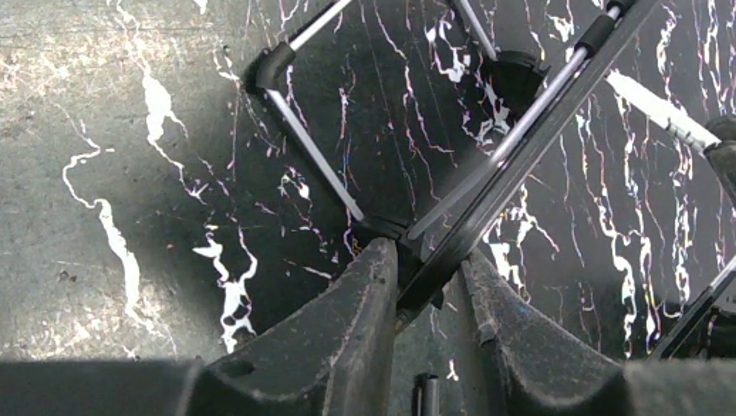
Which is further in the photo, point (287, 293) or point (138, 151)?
point (287, 293)

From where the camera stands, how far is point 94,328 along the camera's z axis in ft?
0.885

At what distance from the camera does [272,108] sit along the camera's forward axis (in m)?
0.313

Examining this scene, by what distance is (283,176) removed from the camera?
31.9 centimetres

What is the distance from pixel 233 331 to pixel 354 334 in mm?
230

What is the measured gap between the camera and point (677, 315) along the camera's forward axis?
0.602 m

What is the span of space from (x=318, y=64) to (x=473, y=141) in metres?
0.127

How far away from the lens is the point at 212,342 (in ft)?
0.989

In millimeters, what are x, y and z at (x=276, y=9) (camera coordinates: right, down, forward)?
(-45, -100, 310)

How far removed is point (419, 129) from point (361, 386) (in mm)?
296

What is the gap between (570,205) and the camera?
0.475 meters

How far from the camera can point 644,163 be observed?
21.50 inches

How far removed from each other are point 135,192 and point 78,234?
2.8 cm

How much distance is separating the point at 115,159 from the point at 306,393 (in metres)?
0.238

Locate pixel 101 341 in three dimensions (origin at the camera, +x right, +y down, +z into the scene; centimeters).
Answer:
(-11.0, 5.5, 27.1)

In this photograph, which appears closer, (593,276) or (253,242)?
(253,242)

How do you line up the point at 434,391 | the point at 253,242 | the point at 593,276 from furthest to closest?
1. the point at 593,276
2. the point at 434,391
3. the point at 253,242

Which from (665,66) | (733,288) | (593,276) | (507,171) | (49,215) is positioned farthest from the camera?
(733,288)

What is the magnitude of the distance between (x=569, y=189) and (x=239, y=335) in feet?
0.932

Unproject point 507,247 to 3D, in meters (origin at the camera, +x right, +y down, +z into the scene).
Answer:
(0.100, 0.028, 0.431)

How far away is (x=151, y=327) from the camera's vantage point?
11.17 inches

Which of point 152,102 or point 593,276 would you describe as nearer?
point 152,102

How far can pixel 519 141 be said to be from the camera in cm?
15.2
